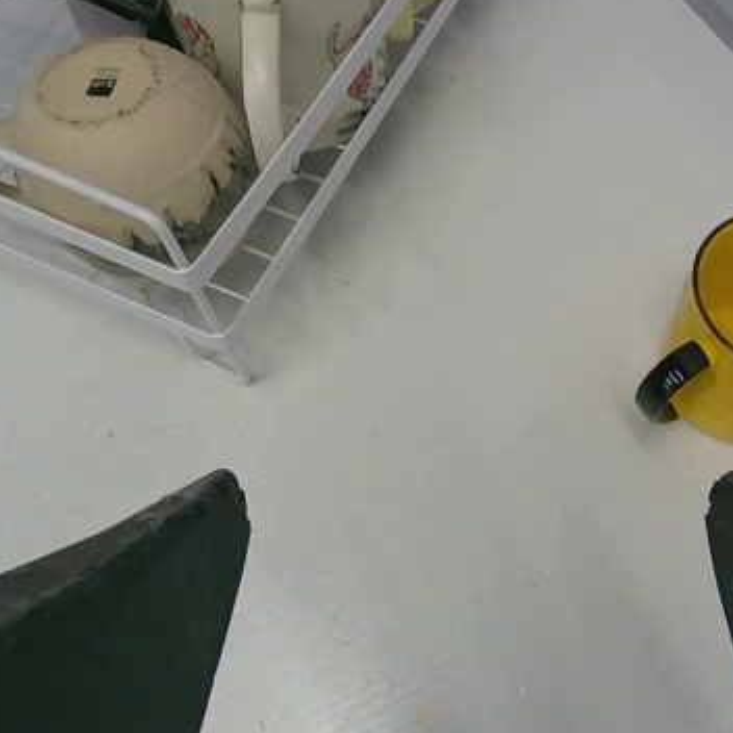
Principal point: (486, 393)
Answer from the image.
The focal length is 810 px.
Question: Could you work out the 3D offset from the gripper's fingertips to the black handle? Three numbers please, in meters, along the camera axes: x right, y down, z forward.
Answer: 0.089, -0.031, 0.202

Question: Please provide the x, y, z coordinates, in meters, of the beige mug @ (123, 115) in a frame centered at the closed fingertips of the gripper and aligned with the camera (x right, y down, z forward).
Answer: -0.145, -0.130, 0.175

